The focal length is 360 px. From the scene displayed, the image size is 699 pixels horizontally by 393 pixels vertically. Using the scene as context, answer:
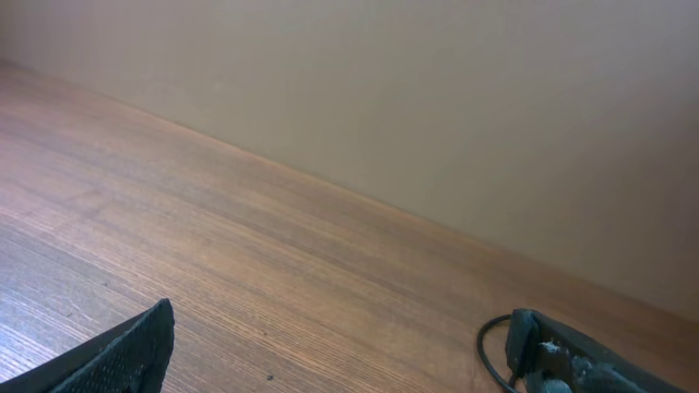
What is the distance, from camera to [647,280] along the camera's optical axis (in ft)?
1.876

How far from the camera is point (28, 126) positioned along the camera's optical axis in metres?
0.528

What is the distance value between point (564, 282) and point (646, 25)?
381 millimetres

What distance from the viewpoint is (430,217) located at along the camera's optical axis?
63.4 cm

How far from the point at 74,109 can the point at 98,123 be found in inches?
2.71

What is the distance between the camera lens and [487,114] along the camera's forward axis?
0.551 m

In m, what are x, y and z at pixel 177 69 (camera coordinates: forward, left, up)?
(0.664, 0.318, 0.238)

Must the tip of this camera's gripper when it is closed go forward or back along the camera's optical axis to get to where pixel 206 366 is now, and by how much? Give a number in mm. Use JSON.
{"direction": "forward", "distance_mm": 180}

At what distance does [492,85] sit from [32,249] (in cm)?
59.7

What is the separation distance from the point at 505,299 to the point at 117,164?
570 mm

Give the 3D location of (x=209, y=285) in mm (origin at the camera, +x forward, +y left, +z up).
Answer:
(348, 135, -89)

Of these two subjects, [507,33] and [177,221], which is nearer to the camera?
[177,221]

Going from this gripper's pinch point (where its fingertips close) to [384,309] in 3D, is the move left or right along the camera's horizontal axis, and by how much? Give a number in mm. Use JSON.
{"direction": "right", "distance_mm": 43}

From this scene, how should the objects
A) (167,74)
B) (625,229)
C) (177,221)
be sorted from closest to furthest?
(177,221), (625,229), (167,74)

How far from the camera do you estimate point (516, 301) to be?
1.553 ft

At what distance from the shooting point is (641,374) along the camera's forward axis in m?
0.062

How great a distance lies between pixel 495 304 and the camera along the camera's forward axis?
45.5 cm

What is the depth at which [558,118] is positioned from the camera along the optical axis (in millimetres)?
528

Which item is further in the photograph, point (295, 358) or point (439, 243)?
point (439, 243)

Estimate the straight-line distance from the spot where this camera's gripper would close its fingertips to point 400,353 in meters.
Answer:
0.277

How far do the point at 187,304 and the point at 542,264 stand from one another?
0.552 m

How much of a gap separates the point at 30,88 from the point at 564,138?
3.067 feet

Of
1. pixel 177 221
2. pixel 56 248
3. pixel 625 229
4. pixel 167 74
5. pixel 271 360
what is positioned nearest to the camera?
pixel 271 360

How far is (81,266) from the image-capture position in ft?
1.066

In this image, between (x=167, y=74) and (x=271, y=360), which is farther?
(x=167, y=74)

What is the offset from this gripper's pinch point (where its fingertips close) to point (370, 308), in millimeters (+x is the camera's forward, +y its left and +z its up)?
(289, -27, -88)

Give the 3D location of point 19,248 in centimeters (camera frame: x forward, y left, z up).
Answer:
(32.3, 30.1, -4.9)
